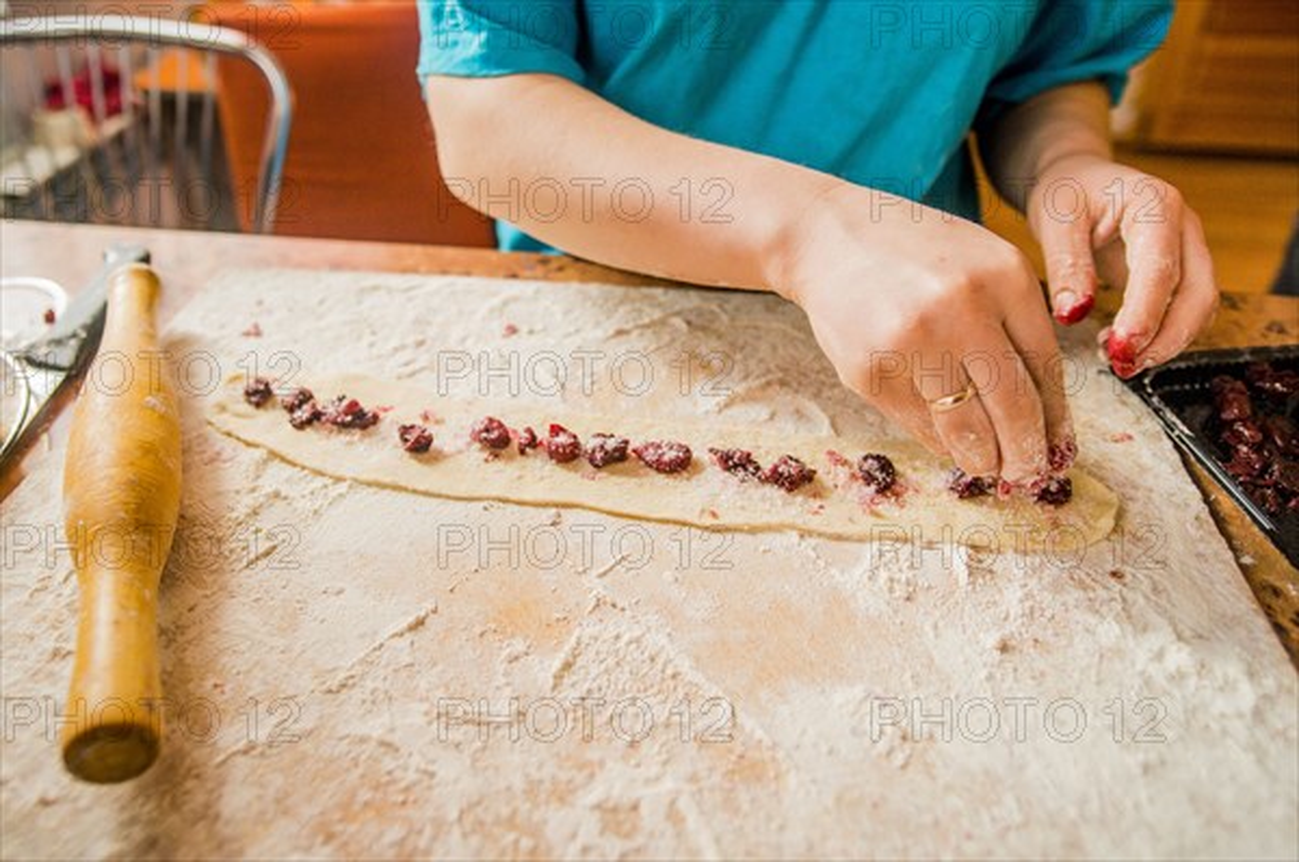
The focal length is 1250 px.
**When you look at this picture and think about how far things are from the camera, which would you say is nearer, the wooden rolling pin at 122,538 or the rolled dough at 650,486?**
wooden rolling pin

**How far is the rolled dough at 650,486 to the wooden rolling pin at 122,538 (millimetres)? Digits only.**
228

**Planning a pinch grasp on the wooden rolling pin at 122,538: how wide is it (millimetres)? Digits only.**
40

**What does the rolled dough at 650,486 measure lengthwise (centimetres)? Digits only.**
42.1

